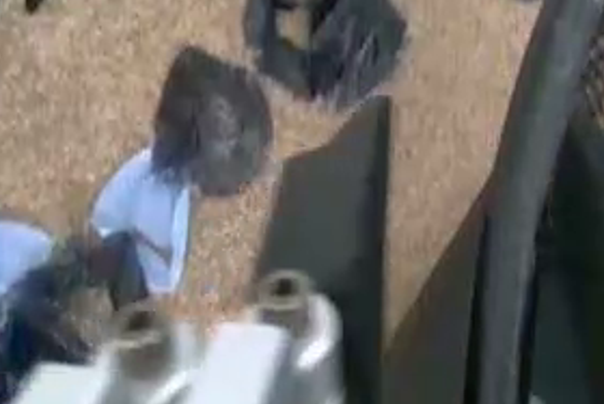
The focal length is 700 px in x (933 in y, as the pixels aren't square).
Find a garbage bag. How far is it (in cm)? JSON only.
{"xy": [212, 124], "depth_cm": 35.5}
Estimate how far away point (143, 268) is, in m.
0.332
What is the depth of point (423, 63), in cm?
38.9
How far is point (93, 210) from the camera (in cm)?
33.2
